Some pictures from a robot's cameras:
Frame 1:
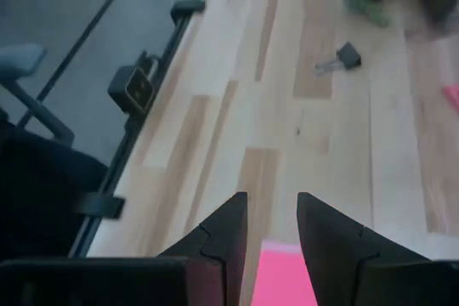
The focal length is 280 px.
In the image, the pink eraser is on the right.
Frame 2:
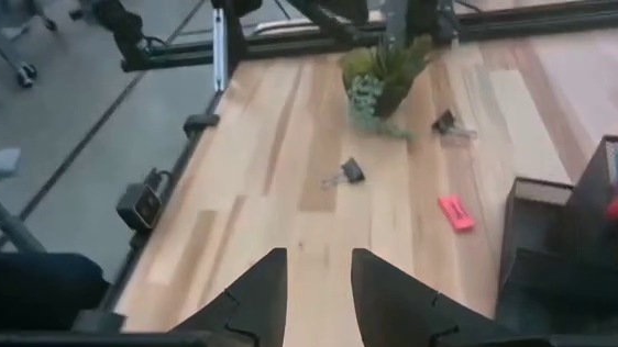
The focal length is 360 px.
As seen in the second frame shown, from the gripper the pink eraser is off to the right.
